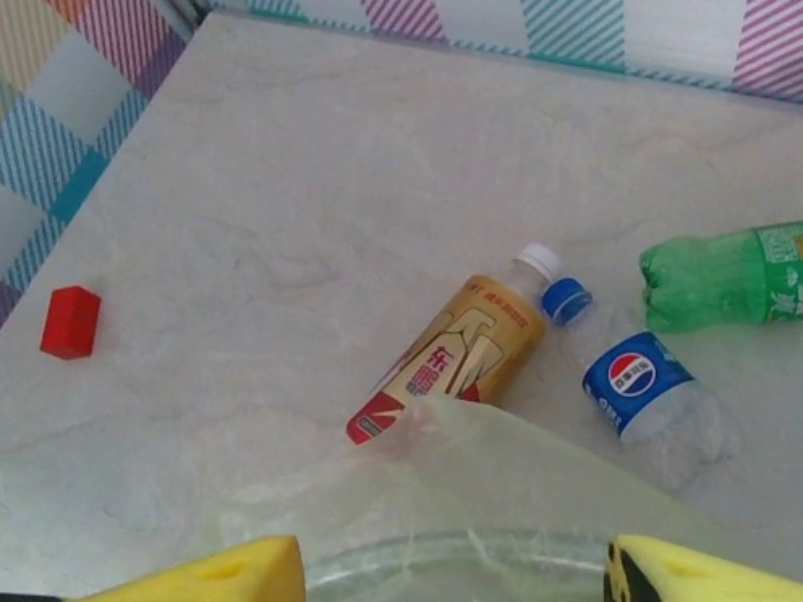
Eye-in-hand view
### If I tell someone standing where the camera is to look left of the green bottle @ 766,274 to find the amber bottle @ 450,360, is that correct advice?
Yes

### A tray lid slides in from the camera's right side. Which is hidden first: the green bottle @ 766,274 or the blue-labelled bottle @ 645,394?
The green bottle

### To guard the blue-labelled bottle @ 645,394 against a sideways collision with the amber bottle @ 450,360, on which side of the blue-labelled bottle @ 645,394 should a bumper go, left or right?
Left

